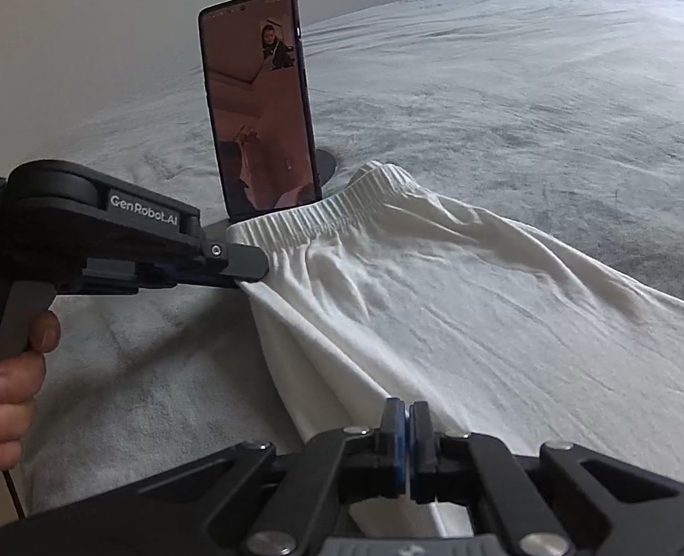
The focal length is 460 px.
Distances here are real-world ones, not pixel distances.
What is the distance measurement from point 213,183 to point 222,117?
101 mm

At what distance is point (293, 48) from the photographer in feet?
0.977

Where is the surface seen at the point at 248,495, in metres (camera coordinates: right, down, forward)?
(-0.018, 0.039, 0.077)

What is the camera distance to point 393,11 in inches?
38.44

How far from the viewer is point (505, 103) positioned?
1.340ft

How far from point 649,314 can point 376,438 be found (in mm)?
155

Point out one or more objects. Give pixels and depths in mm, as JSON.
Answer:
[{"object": "grey bed", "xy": [624, 86], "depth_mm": 404}, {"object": "upright phone", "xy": [262, 108], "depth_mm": 318}]

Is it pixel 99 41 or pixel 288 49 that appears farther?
pixel 99 41

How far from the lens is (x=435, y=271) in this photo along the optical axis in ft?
0.773

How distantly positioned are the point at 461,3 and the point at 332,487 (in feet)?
3.905

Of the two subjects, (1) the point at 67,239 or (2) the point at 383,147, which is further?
(2) the point at 383,147

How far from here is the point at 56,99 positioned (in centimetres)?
124.0

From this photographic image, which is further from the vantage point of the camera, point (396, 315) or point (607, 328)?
point (396, 315)

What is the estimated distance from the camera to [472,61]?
1.767 ft

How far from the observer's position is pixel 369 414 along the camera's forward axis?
155 millimetres

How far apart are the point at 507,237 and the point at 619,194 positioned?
3.95 inches

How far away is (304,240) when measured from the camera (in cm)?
27.5

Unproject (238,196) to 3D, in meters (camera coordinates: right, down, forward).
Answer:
(-0.080, -0.062, 0.348)
